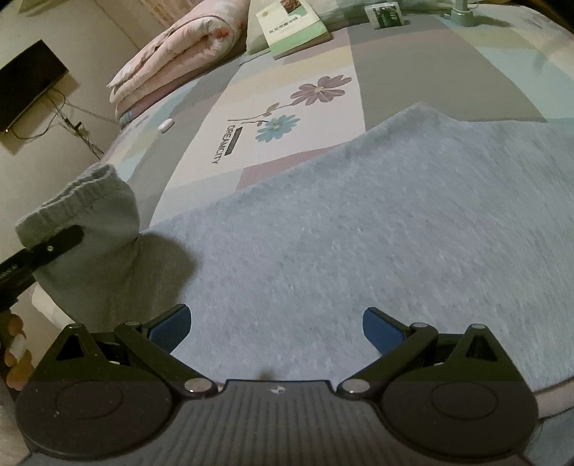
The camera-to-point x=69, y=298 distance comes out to 233 mm.
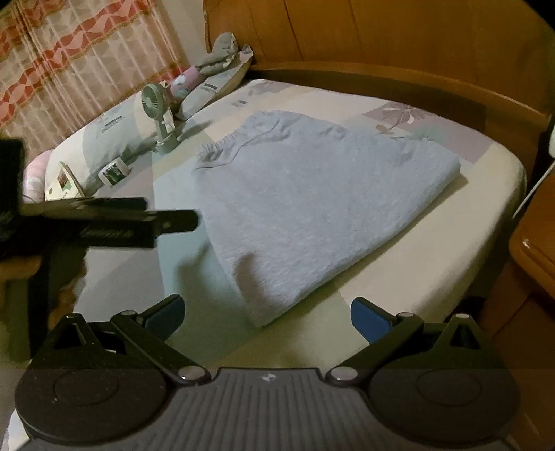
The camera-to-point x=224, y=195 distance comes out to 318 mm.
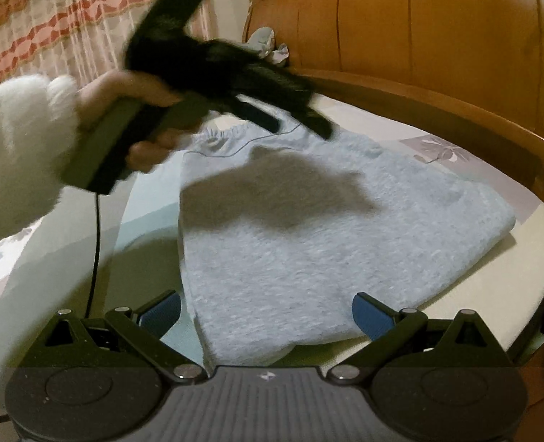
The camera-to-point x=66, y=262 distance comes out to 252 mm.
